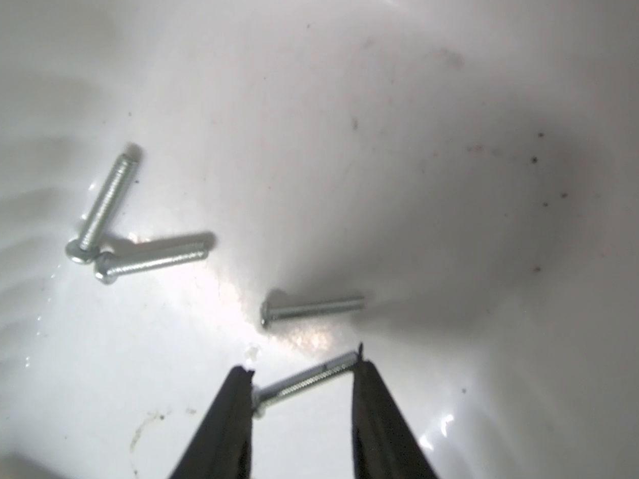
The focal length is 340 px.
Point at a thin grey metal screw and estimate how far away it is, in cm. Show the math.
Location: (83, 246)
Edge pixels: (75, 261), (135, 160)
Span in the image = sqrt((135 - 75)**2 + (261 - 160)**2) = 117 px
Physical span ~ 3.7 cm
Distance from the camera = focal length * physical span / span in the image = 340 * 3.7 / 117 = 10.8 cm
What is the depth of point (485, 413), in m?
0.113
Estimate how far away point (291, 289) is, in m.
0.106
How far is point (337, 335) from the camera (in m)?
0.109
